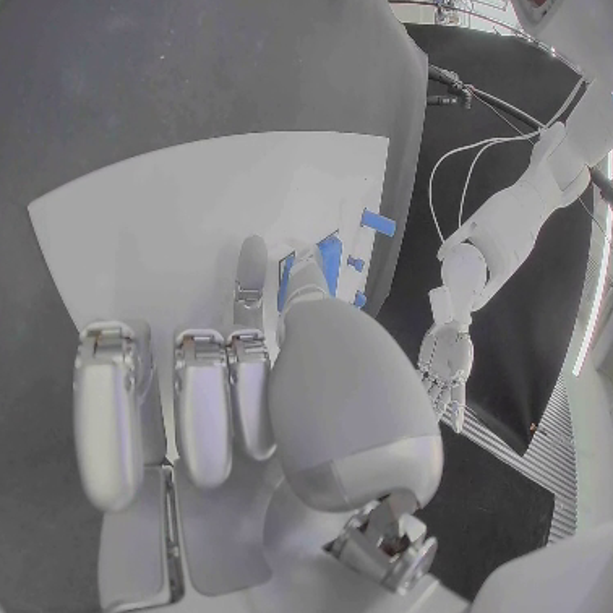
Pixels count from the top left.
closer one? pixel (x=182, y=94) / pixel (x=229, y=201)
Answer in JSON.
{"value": "pixel (x=182, y=94)"}
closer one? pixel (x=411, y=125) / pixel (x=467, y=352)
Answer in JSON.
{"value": "pixel (x=467, y=352)"}
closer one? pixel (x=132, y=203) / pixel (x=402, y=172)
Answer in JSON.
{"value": "pixel (x=132, y=203)"}
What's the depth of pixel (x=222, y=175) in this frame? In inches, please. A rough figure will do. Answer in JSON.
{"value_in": 4}
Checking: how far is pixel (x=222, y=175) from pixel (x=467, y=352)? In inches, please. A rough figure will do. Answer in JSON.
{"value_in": 16}
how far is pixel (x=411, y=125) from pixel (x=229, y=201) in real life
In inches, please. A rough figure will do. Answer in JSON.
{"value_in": 19}
